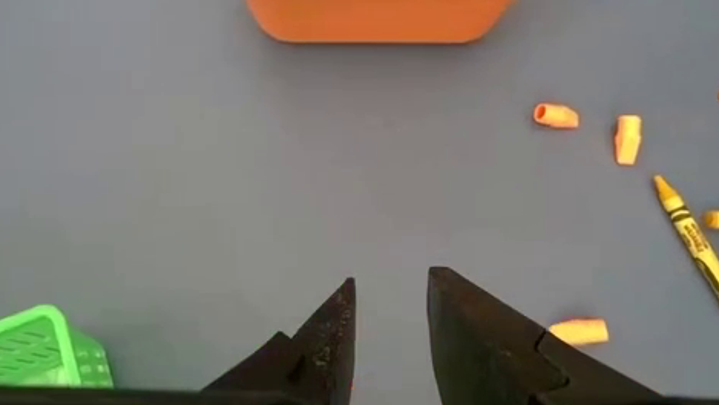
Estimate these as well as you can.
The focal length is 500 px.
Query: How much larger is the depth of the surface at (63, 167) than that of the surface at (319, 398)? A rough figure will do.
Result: About 0.20 m.
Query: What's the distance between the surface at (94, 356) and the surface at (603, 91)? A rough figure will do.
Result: About 0.29 m apart.
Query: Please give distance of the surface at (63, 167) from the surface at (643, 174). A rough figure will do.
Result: 0.31 m or so.
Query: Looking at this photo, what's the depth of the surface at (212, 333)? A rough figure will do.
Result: I'd estimate 0.24 m.
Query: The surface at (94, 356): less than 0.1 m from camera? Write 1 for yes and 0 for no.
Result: 0
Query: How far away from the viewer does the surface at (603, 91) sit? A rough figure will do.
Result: The depth is 0.28 m.
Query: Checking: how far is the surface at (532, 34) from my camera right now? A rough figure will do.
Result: The surface at (532, 34) sits about 0.29 m away.
